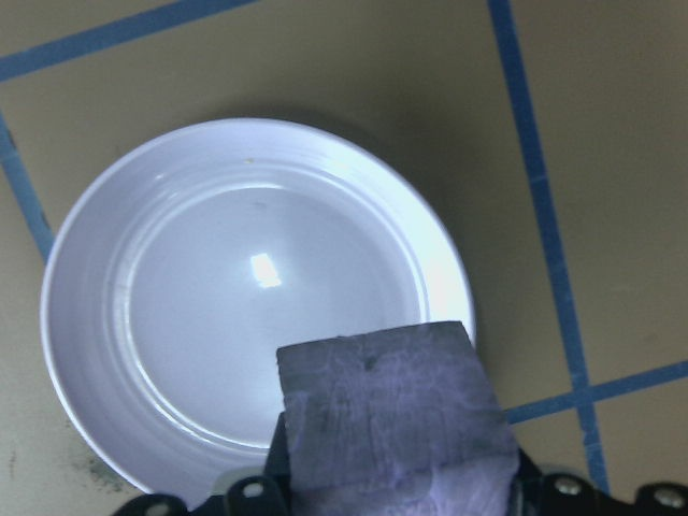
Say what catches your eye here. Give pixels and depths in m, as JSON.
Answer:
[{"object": "lavender plate", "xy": [215, 301], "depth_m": 0.243}, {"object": "purple block", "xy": [392, 430], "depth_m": 0.128}]

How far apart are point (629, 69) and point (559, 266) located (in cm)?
9.7

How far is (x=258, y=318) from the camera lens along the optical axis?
0.809 feet

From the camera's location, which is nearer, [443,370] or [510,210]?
[443,370]

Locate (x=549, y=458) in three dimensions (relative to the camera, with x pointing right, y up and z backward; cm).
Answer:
(11.0, -11.2, -27.2)

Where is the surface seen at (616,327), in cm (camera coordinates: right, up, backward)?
(13.8, -3.8, -25.7)

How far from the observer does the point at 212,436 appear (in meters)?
0.253

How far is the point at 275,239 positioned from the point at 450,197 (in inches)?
3.42

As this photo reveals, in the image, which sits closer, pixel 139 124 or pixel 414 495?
pixel 414 495

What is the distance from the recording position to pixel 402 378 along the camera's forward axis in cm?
14.2

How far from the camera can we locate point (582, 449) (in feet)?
0.892

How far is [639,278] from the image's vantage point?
25.2 cm

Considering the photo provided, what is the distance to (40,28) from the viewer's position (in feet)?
0.725

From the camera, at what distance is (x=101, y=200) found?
0.220m

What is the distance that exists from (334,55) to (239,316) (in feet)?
0.433

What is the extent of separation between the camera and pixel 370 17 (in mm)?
223

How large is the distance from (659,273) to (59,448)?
0.326 meters
